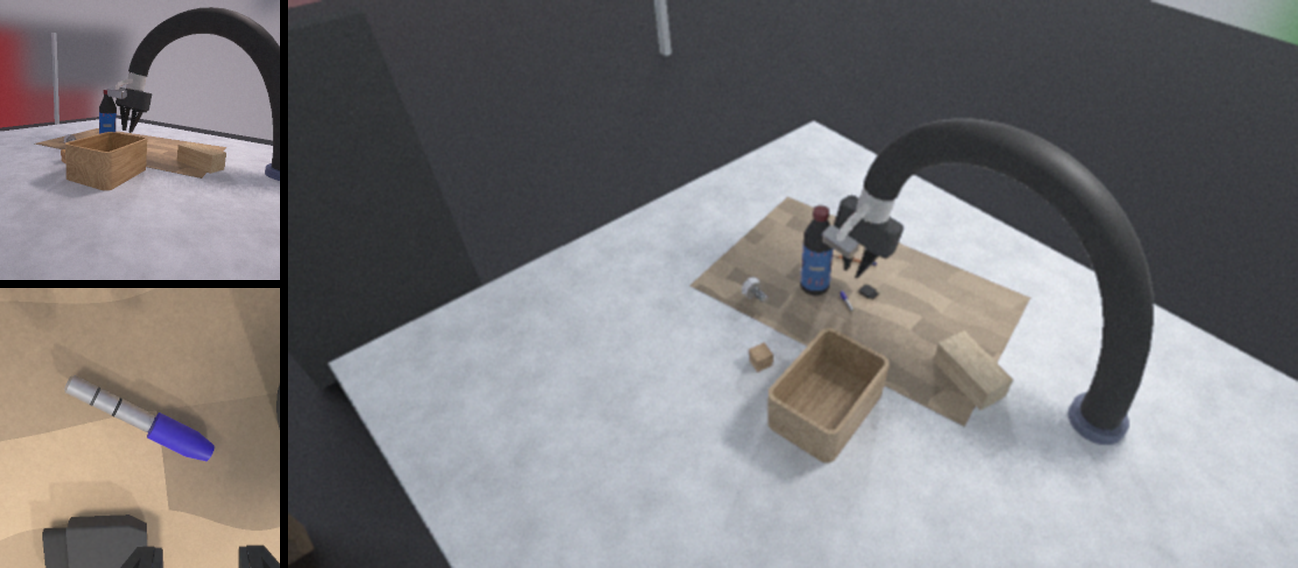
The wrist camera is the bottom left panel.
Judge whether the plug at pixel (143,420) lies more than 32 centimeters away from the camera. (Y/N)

N

